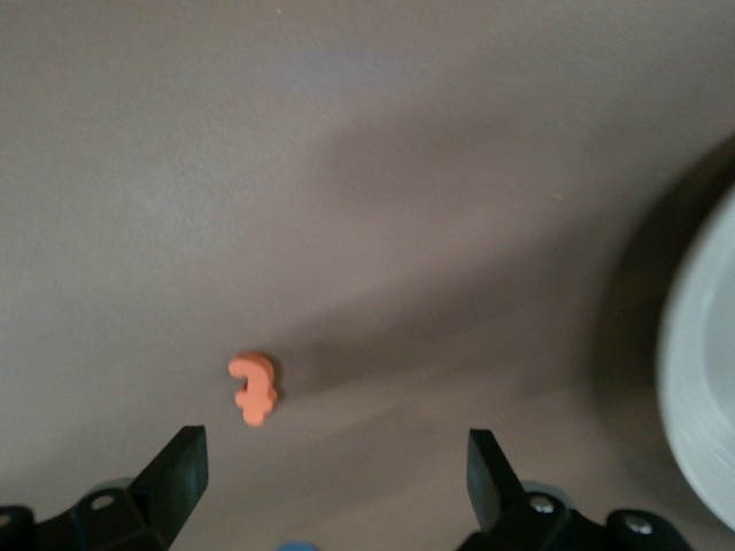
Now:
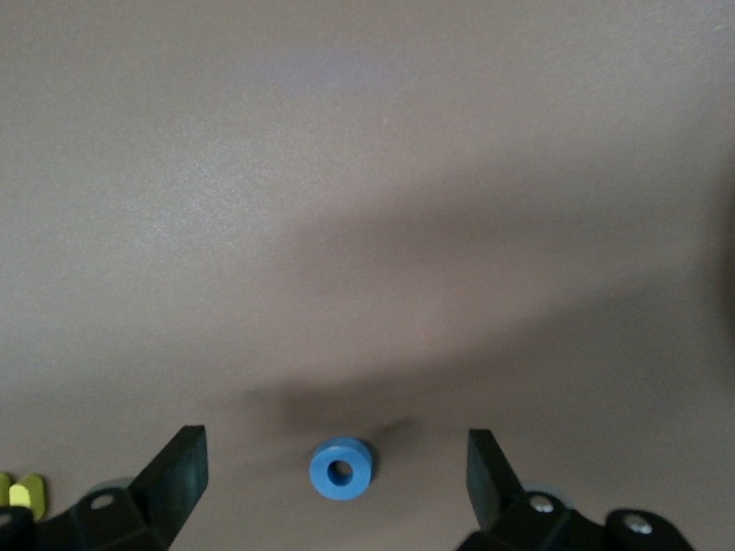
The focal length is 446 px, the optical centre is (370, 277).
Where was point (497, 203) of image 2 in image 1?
[390, 362]
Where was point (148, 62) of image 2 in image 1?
[71, 276]
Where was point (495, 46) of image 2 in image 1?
[366, 233]
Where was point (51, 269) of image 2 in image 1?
[29, 442]
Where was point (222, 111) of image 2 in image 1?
[141, 310]
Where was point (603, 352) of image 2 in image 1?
hidden
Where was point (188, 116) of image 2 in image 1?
[114, 316]
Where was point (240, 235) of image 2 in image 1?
[178, 405]
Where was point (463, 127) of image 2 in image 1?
[349, 304]
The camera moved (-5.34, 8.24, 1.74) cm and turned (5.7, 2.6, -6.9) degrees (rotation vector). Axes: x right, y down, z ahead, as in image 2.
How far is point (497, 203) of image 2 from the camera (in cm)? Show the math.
Same point in image 1: (390, 362)
Lens distortion: small
With the camera's turn undone = (390, 362) rotated by (-5.7, -2.6, 6.9) degrees = (357, 409)
Shift in y = 409 - 203 = 206 px
Pixels from centre = 409 - 277 = 132 px
Depth = (focal length * move down - pixels from centre * move ahead) / shift = (446 * 8.24 - 132 * 1.74) / 206 = (3675.04 - 229.68) / 206 = 3445.36 / 206 = 16.7 cm
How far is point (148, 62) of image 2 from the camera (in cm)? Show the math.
Same point in image 1: (71, 276)
Lens distortion: small
With the camera's turn undone = (71, 276) rotated by (-5.7, -2.6, 6.9) degrees = (40, 283)
Shift in y = 283 - 62 = 221 px
Pixels from centre = 283 - 277 = 6 px
Depth = (focal length * move down - pixels from centre * move ahead) / shift = (446 * 8.24 - 6 * 1.74) / 221 = (3675.04 - 10.44) / 221 = 3664.6 / 221 = 16.6 cm
